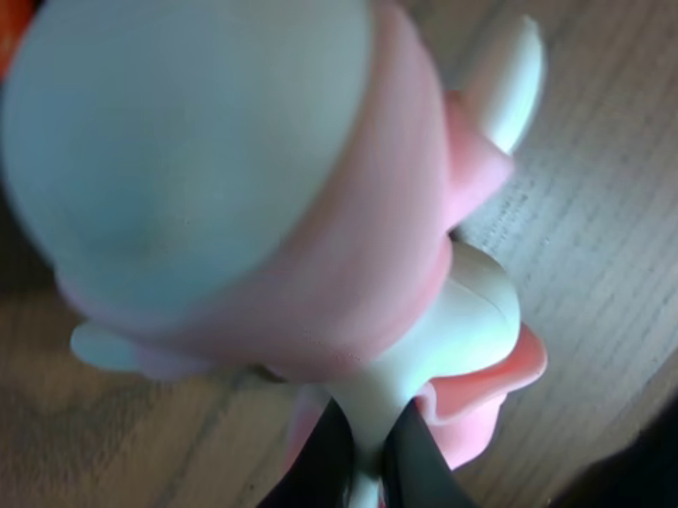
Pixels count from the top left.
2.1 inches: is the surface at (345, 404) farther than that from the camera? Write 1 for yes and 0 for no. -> 1
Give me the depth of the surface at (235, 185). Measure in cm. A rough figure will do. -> 6 centimeters.
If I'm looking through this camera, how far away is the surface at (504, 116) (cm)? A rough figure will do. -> 8 centimeters.
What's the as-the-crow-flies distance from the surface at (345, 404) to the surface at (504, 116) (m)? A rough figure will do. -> 0.06 meters.
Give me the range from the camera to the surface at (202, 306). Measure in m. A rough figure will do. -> 0.06 meters.
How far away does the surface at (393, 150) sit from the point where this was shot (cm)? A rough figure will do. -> 6 centimeters.
